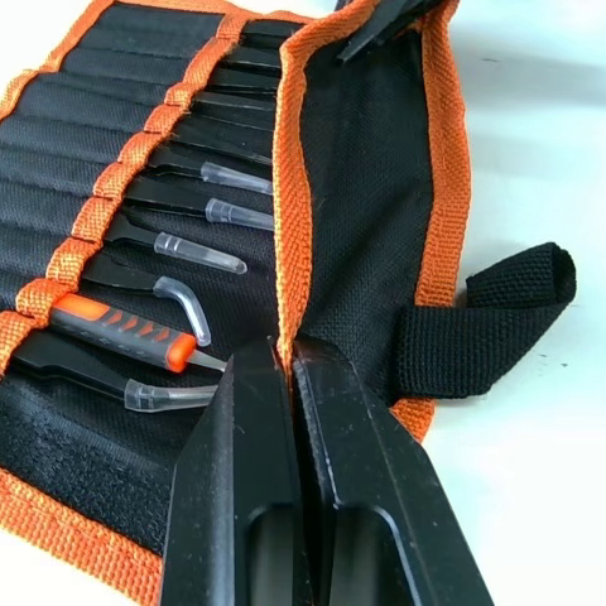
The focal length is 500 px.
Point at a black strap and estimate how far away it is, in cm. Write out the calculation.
Position in the image: (485, 314)
Opposite edges: (391, 375), (574, 288)
Apparent size = √((574 - 391)² + (375 - 288)²) = 203 px
Actual size ≈ 4.8 cm
Depth = focal length · actual size / apparent size = 500 · 4.8 / 203 = 11.8 cm
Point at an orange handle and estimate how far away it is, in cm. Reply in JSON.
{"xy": [124, 330], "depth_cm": 11.9}
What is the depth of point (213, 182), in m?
0.149
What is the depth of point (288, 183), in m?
0.121
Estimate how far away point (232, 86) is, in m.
0.171
